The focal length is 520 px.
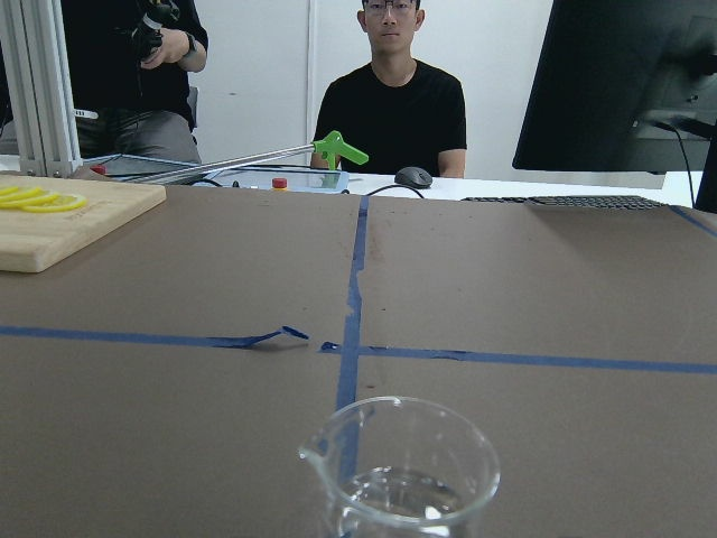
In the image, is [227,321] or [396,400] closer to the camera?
[396,400]

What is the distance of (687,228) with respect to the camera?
0.620 meters

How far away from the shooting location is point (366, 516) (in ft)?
0.564

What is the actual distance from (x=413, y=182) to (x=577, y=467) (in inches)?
41.00

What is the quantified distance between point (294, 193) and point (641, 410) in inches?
19.76

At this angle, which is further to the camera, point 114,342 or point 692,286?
point 692,286

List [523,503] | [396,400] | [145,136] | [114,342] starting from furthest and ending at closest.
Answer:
[145,136], [114,342], [396,400], [523,503]

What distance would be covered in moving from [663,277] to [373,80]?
4.382 ft

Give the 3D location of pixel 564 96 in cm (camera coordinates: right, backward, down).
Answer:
(27.5, -69.6, -22.9)

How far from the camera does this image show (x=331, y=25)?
2361 millimetres

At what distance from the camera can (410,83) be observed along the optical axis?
1.620 metres

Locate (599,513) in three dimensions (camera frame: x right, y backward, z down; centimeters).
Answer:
(9.5, -20.4, 9.7)

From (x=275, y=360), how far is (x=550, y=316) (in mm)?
200

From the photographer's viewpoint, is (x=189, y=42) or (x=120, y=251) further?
(x=189, y=42)

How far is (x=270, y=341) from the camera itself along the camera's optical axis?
0.316 metres

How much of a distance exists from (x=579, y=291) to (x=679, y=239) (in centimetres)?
24.2

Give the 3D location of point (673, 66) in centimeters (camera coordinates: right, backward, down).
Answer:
(44.1, -72.4, -28.1)

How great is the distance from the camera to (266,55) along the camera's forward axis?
2397mm

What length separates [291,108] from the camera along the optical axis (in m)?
2.481

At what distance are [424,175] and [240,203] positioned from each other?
71.6cm

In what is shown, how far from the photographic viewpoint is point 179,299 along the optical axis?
364 millimetres

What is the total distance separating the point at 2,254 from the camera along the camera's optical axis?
0.387 m

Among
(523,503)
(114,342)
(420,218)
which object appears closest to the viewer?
(523,503)
